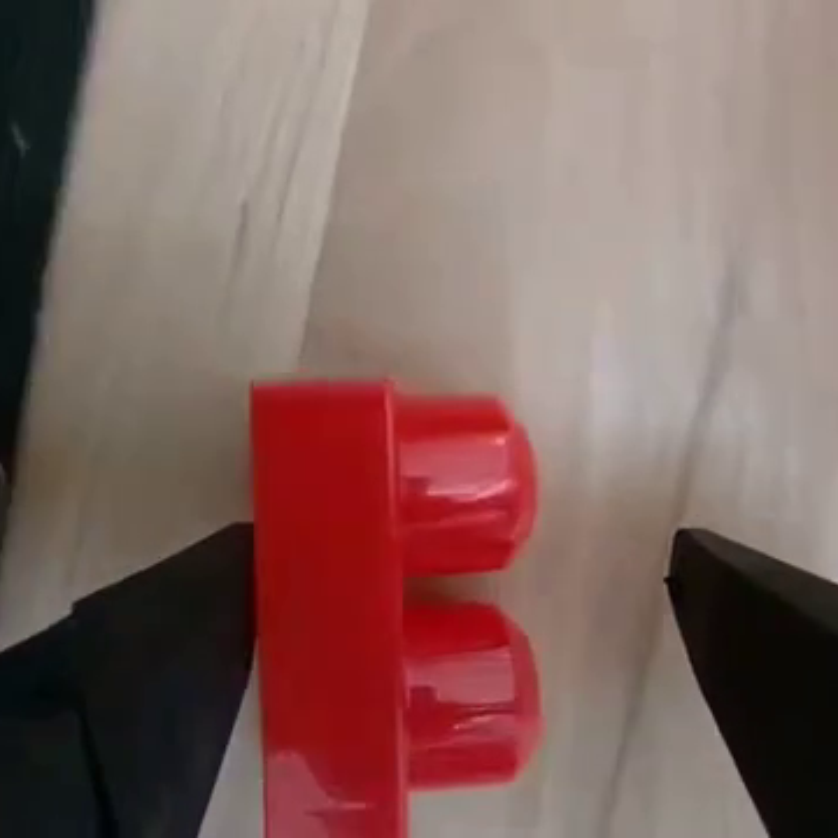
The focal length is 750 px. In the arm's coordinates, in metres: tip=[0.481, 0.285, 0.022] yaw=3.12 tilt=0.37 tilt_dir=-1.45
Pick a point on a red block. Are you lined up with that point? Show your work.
Red block: at (392, 608)
Spot straight below the gripper: (481, 548)
Gap right in the image ≈ -0.011 m
Gap up in the image ≈ -0.002 m
Image right, in the arm's axes = (cos(yaw), sin(yaw)) = (cos(3.12), sin(3.12)) = (-1.000, 0.022)
Image up, in the arm's axes = (-sin(yaw), cos(yaw)) = (-0.022, -1.000)
Move = gap right × image right + gap up × image up = -0.011 × (-1.000, 0.022) + (-0.002) × (-0.022, -1.000) = (0.011, 0.002) m
Goal = tip + move = (0.481, 0.285) + (0.011, 0.002) = (0.492, 0.287) m
Length of the move = √(0.011² + 0.002²) = 0.011 m
Lined up (within 0.02 m)? 0.011 < 0.02, so yes
